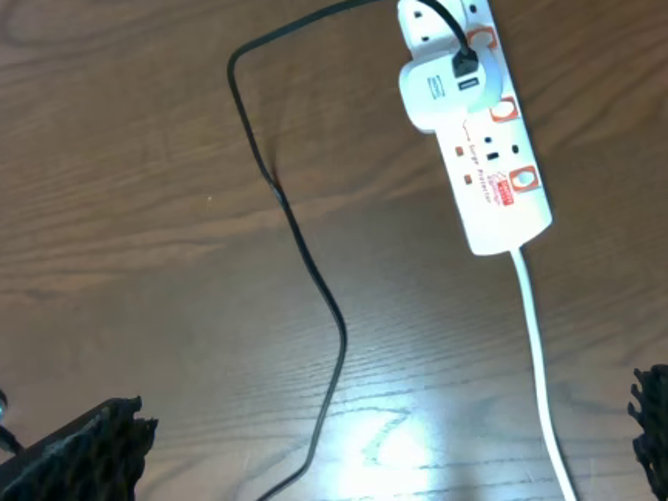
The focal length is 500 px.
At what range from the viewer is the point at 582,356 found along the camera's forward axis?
38.8cm

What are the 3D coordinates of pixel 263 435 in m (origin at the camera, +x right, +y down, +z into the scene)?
(-0.062, 0.165, 0.455)

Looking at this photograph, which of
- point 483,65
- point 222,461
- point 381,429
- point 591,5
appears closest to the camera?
point 483,65

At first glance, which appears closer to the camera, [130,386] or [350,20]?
[350,20]

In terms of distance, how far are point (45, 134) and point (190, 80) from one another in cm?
14.9

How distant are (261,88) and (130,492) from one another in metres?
0.37

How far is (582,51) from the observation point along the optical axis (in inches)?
14.48

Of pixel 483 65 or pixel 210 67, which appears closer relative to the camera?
pixel 483 65

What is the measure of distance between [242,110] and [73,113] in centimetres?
16.1

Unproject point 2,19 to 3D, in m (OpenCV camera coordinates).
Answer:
(-0.299, -0.210, 0.467)

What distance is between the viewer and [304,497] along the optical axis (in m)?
0.45

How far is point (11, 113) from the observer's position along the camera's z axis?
0.48 metres

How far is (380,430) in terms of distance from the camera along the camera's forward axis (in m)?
0.43

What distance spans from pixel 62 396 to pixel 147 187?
0.22 metres

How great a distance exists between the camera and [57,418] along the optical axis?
50.0 cm

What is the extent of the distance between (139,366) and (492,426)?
0.32 meters

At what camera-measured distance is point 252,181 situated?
43.2cm

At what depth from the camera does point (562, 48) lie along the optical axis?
0.37 metres

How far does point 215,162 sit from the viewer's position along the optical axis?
0.44 m

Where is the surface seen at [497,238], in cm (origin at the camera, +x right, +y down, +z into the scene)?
(12.3, -0.9, 36.8)

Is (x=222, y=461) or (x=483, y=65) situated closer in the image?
(x=483, y=65)

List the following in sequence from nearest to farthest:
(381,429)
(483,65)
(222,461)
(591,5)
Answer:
(483,65), (591,5), (381,429), (222,461)

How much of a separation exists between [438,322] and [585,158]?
175 millimetres
